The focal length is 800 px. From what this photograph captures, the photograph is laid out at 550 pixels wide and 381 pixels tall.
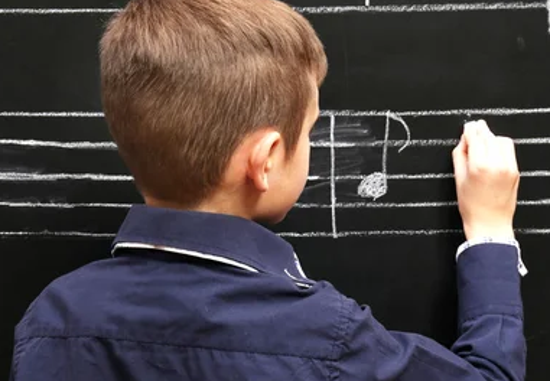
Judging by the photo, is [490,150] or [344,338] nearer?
[344,338]

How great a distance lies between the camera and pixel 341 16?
1.05 meters

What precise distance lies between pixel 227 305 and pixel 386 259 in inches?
15.0

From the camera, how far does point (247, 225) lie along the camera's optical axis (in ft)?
2.61

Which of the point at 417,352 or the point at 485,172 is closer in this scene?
the point at 417,352

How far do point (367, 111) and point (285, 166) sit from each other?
10.7 inches

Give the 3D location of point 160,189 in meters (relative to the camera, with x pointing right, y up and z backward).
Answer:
(-0.12, 0.00, -0.81)

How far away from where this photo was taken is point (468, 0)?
1045 mm

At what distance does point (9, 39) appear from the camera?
1051mm

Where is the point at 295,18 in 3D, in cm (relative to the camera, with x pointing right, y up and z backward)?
(2, 17, -82)

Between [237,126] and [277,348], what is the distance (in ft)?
0.71

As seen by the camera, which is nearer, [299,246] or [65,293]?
[65,293]

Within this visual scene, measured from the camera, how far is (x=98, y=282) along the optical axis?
78 cm

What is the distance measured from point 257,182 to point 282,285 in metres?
0.11

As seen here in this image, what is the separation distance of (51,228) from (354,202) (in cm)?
41

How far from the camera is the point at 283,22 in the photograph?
80 cm

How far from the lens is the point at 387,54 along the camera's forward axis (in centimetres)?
105

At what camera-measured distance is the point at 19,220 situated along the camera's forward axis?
107cm

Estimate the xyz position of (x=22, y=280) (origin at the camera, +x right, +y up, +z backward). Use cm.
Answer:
(-35, -12, -108)

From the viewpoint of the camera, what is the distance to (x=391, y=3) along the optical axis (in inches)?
41.3
